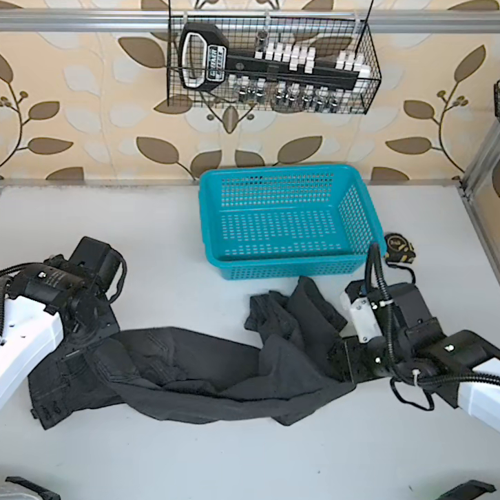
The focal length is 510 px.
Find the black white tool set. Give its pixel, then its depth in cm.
(206, 62), 86.5 cm
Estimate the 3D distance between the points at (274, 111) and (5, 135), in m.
0.61
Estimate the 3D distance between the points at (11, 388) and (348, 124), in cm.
91.5
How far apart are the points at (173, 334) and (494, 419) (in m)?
0.55
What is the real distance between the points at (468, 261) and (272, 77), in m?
0.61
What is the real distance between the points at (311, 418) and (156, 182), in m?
0.66
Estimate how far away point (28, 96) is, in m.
1.08
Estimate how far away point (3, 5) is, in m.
0.94
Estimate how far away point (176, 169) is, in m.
1.23
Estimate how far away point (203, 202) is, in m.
1.06
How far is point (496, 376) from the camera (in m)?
0.53
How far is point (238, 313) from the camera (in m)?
1.00
